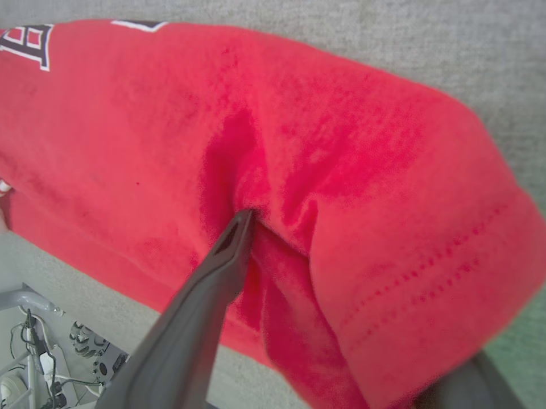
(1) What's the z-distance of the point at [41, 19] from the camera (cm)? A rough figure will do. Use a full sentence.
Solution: The range from the camera to the point at [41, 19] is 17 centimeters.
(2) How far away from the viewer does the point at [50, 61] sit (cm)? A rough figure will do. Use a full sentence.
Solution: The point at [50, 61] lies at roughly 16 centimeters from the camera.
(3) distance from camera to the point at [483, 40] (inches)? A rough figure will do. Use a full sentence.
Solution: From where the picture was taken, the point at [483, 40] is about 3 inches away.
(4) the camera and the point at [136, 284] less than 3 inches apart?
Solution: no
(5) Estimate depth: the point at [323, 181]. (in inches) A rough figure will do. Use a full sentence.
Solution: In camera coordinates, the point at [323, 181] has a depth of 4 inches.
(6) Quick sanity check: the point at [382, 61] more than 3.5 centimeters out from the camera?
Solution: yes
